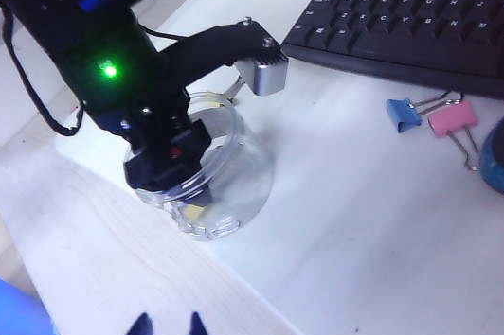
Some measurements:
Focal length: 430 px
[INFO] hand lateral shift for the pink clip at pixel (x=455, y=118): Right 6.5 in.
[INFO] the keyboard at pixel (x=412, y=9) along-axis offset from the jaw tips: 11.5 in.
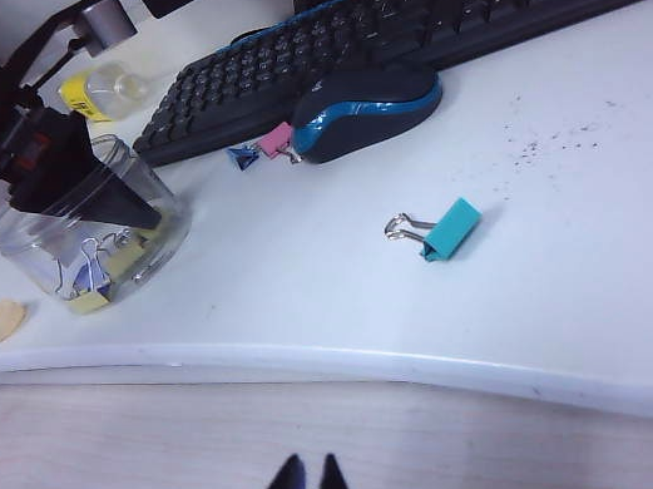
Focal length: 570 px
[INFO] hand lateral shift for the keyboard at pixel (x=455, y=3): Right 2.3 in.
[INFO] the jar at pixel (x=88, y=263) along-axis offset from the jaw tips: 8.6 in.
